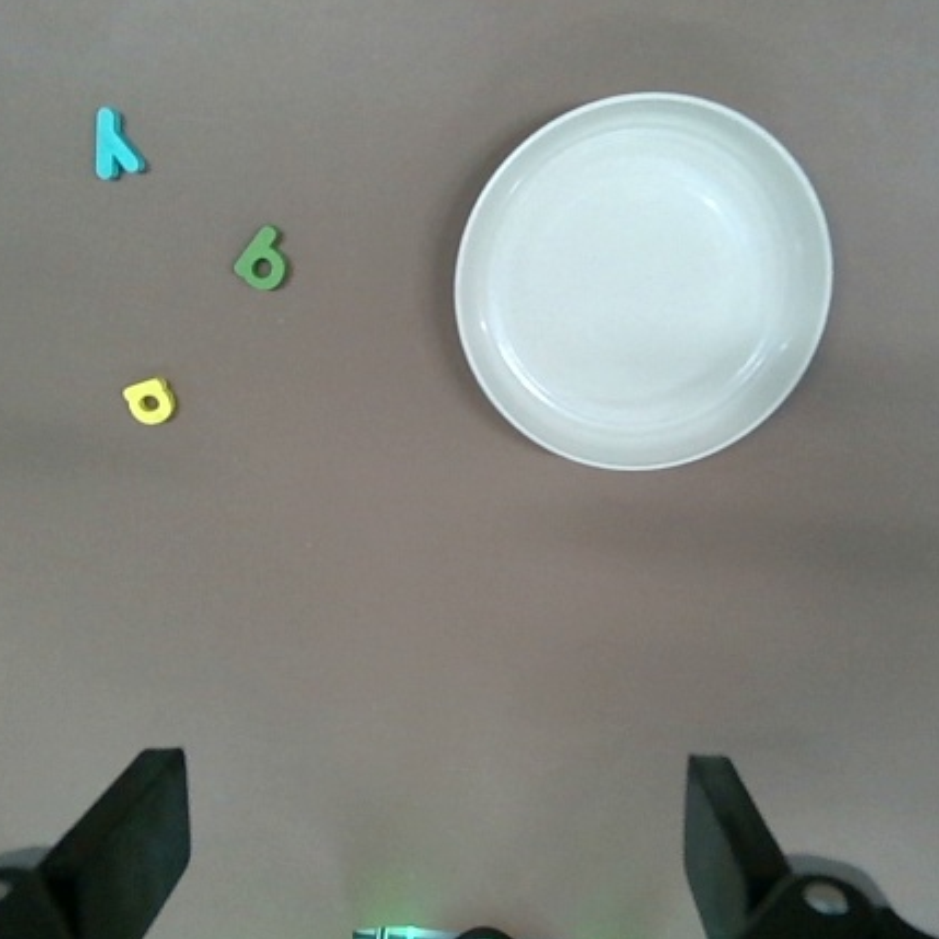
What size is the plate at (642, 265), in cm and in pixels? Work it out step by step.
Actual size ≈ 19.7 cm
Edges: (643, 95), (643, 469)
Size in pixels = 469 - 95 = 374 px
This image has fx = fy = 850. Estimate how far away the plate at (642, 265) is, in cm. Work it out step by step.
Depth = focal length × actual size / size in pixels = 850 × 19.7 / 374 = 44.8 cm
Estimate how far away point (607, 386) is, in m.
0.484
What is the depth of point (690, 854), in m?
0.141
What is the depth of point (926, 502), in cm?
51.2
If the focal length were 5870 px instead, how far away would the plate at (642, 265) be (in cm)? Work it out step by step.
Depth = focal length × actual size / size in pixels = 5870 × 19.7 / 374 = 309.2 cm
